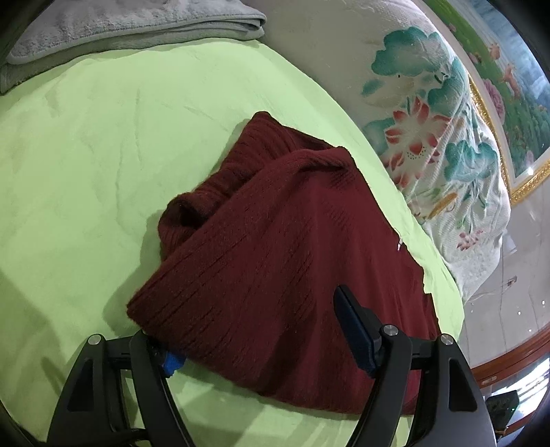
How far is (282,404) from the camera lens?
0.104 meters

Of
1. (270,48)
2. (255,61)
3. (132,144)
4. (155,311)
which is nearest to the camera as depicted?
(155,311)

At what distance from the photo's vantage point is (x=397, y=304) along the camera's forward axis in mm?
219

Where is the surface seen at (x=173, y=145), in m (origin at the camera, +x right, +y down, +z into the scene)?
(-0.068, -0.060, 0.131)

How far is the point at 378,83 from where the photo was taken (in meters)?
0.320

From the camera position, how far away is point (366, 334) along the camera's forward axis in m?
0.072

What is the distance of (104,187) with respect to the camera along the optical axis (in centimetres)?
9.1

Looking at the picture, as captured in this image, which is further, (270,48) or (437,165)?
(437,165)

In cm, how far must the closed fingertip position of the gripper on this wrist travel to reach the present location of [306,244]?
4.0

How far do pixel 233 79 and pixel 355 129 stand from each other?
28.5 centimetres

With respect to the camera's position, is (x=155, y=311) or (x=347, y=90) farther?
(x=347, y=90)

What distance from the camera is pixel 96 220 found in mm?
82

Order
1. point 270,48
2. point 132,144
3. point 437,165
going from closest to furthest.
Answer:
point 132,144 → point 270,48 → point 437,165

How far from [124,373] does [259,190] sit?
130mm

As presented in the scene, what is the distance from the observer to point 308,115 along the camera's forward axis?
0.946ft

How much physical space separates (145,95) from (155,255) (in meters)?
0.138

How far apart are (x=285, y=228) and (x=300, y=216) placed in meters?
0.020

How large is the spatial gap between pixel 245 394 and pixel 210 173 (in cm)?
14.4

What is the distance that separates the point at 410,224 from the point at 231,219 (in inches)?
19.40

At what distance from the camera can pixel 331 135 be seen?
31.3 centimetres

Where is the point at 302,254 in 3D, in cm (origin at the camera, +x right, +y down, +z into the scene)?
(2.2, 1.6, 14.2)

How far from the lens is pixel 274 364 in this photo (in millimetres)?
107

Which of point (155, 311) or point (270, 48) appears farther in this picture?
point (270, 48)

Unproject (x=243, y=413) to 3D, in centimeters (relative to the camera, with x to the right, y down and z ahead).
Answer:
(-1.5, 10.3, 8.8)

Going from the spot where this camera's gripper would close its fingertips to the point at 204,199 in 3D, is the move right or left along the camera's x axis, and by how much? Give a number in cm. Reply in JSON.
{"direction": "left", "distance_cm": 3.7}

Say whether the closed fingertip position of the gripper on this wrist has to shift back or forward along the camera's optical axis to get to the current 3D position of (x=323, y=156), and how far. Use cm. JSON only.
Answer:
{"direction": "forward", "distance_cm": 6.2}

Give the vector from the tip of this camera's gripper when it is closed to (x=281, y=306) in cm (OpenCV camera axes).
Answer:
(0.7, 1.0, -0.8)
